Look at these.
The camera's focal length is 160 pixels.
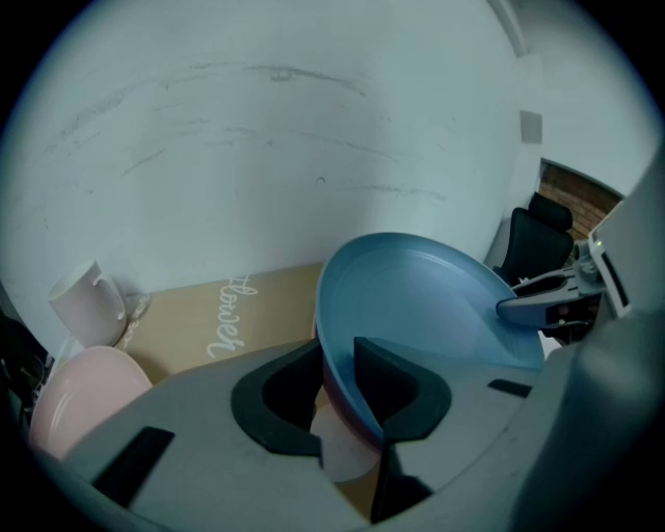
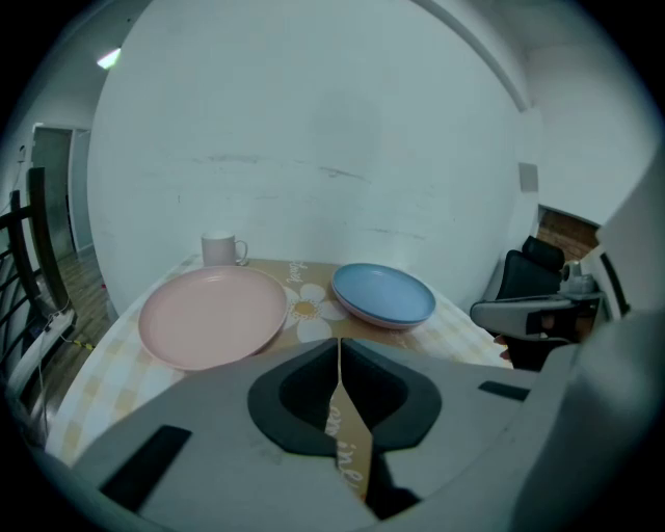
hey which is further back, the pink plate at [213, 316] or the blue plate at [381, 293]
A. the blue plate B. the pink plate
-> A. the blue plate
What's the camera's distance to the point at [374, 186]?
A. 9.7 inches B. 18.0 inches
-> B. 18.0 inches
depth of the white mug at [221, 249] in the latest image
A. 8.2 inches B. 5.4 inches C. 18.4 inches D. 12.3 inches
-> D. 12.3 inches
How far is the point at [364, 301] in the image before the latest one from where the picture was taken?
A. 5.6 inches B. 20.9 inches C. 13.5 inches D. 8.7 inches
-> A. 5.6 inches
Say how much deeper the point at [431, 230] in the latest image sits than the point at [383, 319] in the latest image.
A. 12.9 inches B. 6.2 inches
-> A. 12.9 inches
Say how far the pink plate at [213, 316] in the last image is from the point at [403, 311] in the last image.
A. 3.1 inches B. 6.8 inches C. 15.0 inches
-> C. 15.0 inches
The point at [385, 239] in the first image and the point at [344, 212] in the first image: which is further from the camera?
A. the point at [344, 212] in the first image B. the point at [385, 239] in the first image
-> A. the point at [344, 212] in the first image
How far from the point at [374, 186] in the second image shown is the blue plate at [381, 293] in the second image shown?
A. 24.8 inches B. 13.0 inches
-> B. 13.0 inches
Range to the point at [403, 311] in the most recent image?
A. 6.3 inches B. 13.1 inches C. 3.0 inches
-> B. 13.1 inches
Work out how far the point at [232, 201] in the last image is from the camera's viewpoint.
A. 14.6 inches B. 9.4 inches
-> A. 14.6 inches
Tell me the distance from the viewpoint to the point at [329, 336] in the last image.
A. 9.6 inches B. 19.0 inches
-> A. 9.6 inches
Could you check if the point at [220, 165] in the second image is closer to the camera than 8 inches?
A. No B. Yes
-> A. No
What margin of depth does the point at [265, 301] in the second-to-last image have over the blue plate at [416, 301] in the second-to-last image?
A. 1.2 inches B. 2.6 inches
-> A. 1.2 inches
